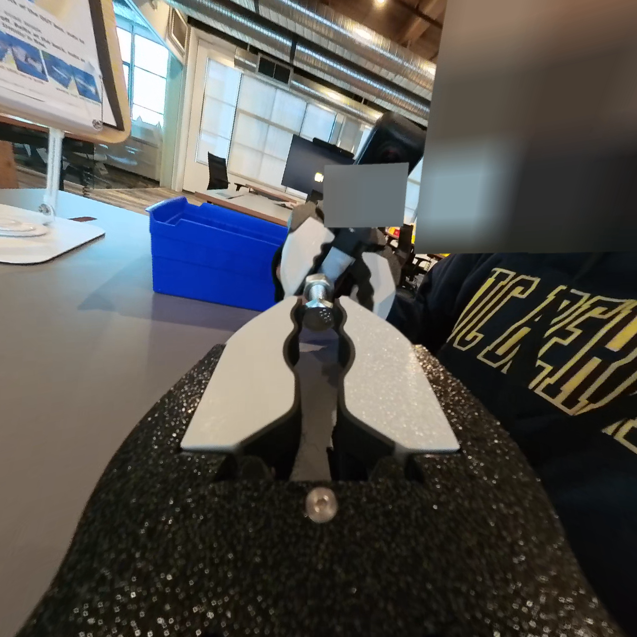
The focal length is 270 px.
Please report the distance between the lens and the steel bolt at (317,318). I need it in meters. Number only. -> 0.133
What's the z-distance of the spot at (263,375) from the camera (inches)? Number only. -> 3.2
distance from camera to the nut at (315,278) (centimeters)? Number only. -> 14.5
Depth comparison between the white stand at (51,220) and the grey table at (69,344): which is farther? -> white stand
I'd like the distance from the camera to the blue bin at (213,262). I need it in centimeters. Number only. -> 34.1
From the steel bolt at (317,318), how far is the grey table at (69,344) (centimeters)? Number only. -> 23.1
